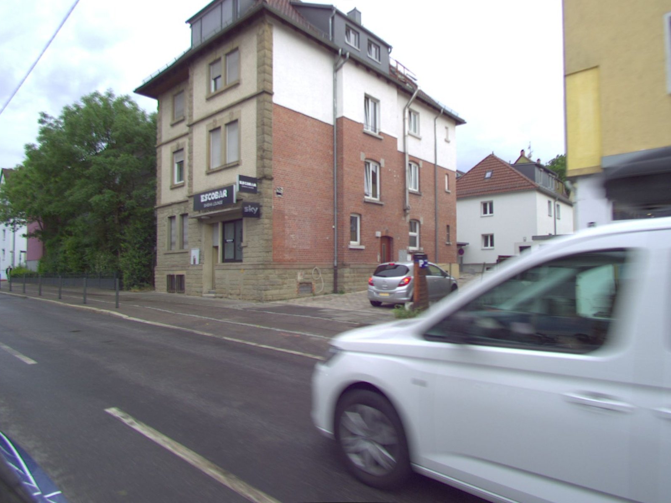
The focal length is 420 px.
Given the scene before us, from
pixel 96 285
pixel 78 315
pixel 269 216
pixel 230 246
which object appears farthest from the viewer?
pixel 96 285

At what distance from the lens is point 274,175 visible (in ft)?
53.1

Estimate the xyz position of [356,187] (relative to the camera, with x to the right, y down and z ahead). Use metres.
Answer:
(0.95, -2.83, 18.94)

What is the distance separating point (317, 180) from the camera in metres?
17.9

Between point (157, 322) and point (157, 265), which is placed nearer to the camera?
point (157, 322)

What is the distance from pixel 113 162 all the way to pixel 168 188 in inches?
138

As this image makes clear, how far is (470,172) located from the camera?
38205 mm

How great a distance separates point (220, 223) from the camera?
17957 mm

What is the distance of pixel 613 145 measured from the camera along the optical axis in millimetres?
8018

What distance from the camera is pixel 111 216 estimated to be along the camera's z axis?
26.7 meters

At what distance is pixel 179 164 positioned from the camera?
22.3 metres

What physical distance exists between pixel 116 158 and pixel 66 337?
18491 mm

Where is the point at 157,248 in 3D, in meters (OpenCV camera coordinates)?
(-9.55, -0.15, 22.78)

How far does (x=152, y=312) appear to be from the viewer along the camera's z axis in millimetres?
13006

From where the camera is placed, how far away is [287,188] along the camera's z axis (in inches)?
654

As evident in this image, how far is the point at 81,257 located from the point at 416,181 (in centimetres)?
2435

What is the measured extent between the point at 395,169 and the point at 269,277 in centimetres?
926

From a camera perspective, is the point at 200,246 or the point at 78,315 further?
the point at 200,246

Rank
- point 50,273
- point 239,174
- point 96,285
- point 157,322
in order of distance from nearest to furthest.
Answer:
1. point 157,322
2. point 239,174
3. point 96,285
4. point 50,273

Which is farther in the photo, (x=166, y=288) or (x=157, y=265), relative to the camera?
(x=157, y=265)

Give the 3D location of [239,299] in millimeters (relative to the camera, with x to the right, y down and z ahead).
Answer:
(-3781, 1840, 16621)

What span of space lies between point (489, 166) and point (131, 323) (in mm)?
33628

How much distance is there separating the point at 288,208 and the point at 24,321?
29.3ft
